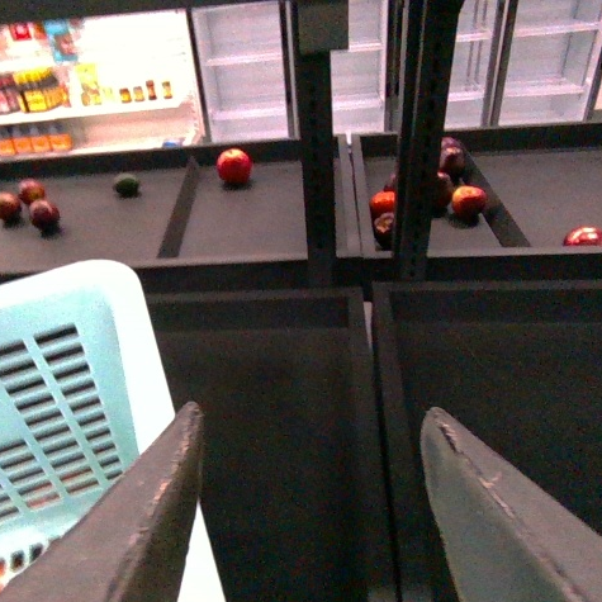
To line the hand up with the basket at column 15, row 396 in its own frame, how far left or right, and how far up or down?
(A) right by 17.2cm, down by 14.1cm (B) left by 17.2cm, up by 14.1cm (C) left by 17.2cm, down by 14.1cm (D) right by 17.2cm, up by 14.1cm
C
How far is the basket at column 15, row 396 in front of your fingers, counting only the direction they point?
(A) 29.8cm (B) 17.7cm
B
